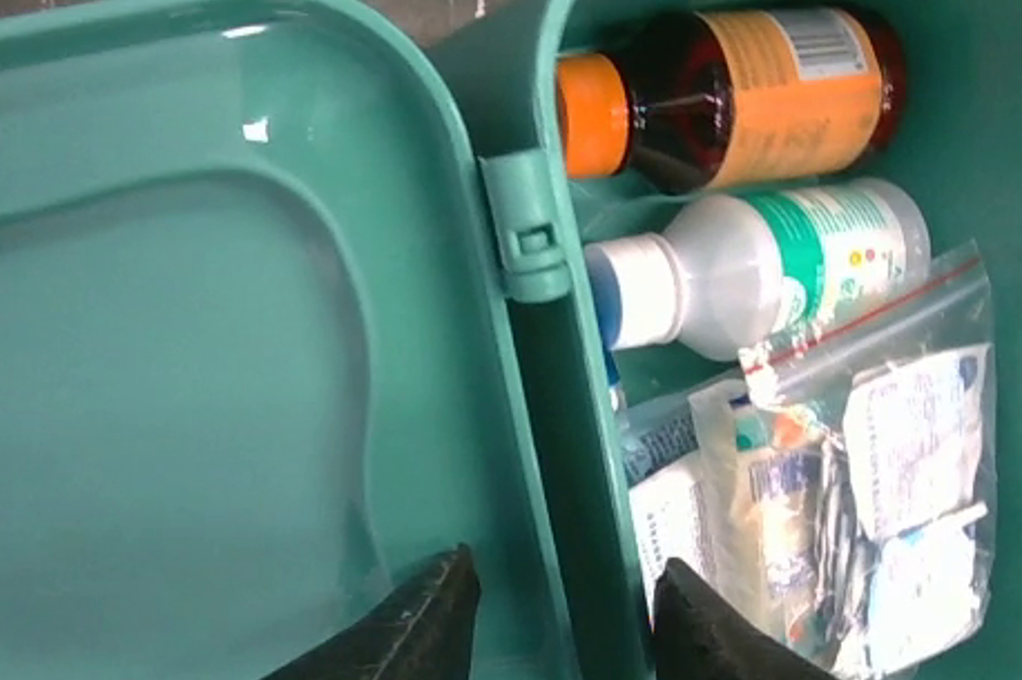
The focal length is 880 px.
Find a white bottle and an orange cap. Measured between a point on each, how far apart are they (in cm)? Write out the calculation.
White bottle: at (746, 266), depth ≈ 20.8 cm
Orange cap: at (592, 99), depth ≈ 20.0 cm
Difference in the image plane ≈ 5.2 cm
Depth difference = 20.8 − 20.0 = 0.8 cm
Straight-line distance = √(difference in the image plane² + depth difference²) = √(5.2² + 0.8²) = 5.3 cm
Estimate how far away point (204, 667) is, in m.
0.155
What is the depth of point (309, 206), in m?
0.128
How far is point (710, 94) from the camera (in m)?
0.202
